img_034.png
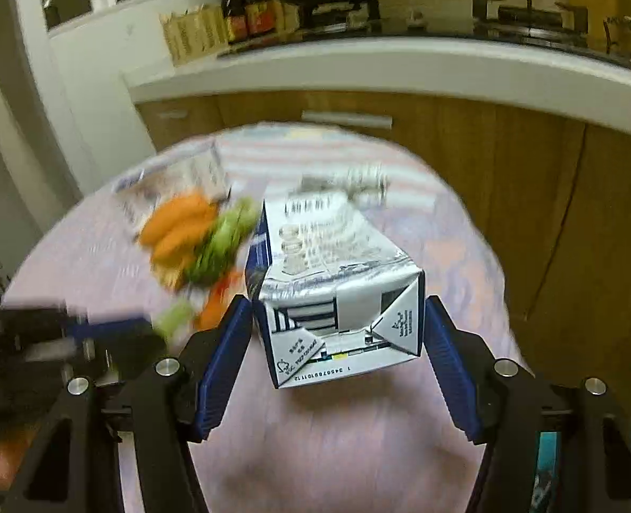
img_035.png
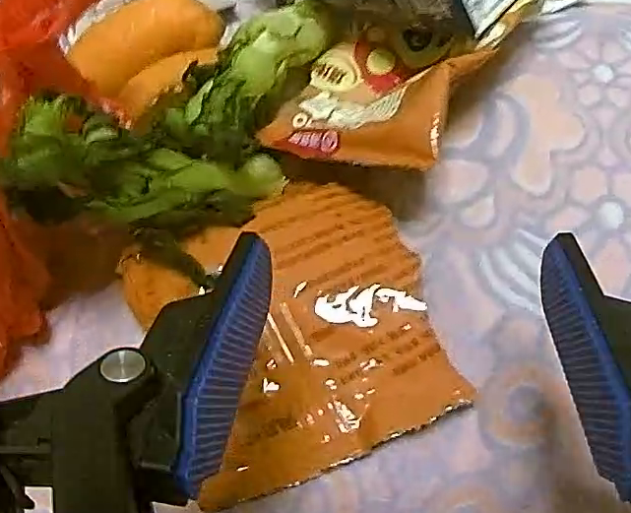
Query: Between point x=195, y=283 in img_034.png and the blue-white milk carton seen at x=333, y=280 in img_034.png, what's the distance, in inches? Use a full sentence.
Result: The direct distance between point x=195, y=283 in img_034.png and the blue-white milk carton seen at x=333, y=280 in img_034.png works out to 6.9in.
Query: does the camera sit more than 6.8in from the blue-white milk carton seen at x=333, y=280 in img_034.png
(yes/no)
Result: no
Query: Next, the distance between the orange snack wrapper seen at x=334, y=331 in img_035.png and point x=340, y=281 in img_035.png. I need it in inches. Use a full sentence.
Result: The estimated distance from point x=340, y=281 in img_035.png to the orange snack wrapper seen at x=334, y=331 in img_035.png is 0.5in.
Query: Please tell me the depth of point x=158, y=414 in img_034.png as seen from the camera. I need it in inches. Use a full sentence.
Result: From the lens, point x=158, y=414 in img_034.png is about 2.5in away.
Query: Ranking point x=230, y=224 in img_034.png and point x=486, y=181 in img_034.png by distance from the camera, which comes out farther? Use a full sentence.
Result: Out of point x=230, y=224 in img_034.png and point x=486, y=181 in img_034.png, the one further from the camera is point x=486, y=181 in img_034.png.
